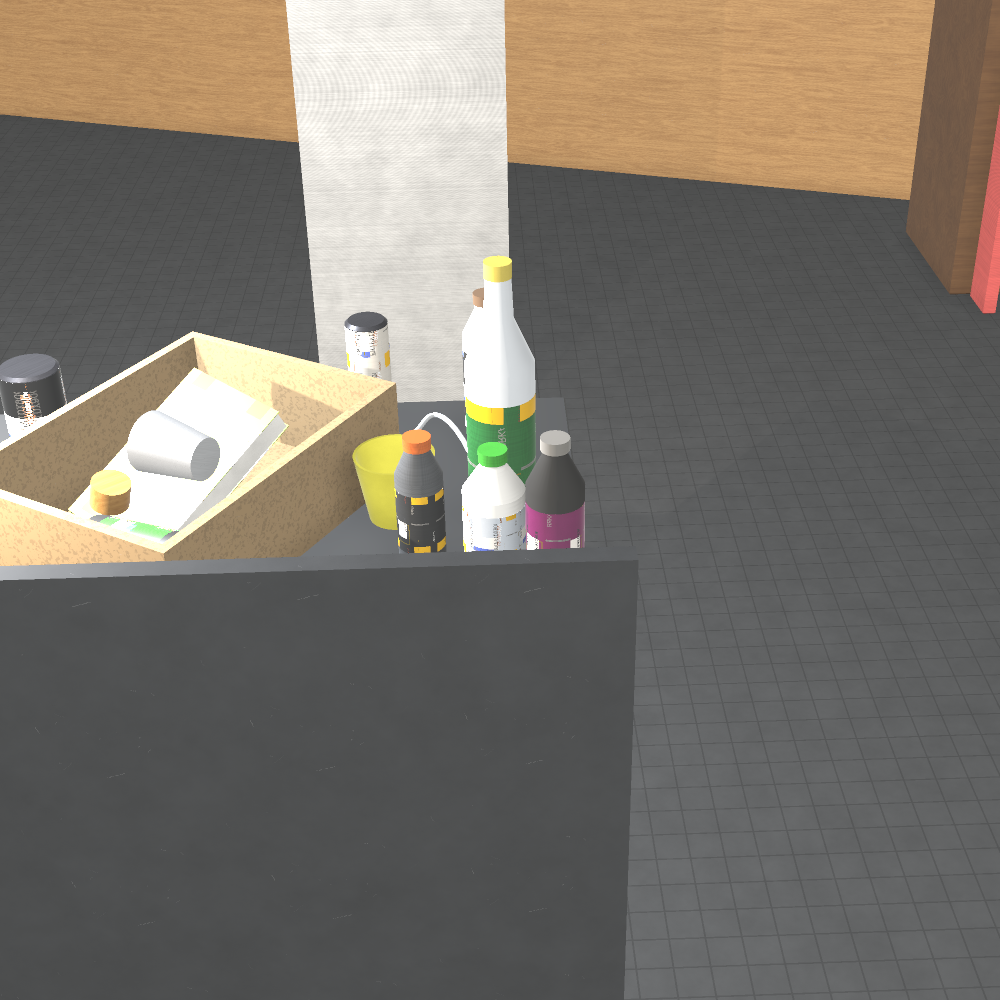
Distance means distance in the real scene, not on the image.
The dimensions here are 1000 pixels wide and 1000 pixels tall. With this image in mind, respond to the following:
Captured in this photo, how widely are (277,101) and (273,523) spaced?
378.2cm

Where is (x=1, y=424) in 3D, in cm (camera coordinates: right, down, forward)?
(-63.3, -9.6, 189.6)

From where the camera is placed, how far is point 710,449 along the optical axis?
324.0cm

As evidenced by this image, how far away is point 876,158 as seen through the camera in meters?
4.479

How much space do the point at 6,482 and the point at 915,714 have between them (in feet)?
5.050

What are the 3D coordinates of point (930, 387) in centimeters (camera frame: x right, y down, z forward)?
(99.9, -26.1, 346.6)

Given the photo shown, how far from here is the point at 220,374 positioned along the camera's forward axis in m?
1.832

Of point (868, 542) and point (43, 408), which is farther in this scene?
point (868, 542)

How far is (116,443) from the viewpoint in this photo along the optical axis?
1750 mm

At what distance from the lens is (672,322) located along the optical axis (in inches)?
149.58

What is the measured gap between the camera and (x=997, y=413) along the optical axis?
3.352 m

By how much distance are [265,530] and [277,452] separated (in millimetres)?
277

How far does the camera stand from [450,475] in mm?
1764

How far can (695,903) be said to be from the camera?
212.9cm

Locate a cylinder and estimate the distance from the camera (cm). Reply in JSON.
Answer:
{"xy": [110, 492], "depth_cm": 154.6}

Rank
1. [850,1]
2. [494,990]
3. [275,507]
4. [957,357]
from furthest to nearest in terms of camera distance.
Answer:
[850,1], [957,357], [275,507], [494,990]

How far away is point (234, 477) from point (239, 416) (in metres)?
0.072

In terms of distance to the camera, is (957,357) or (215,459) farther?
(957,357)
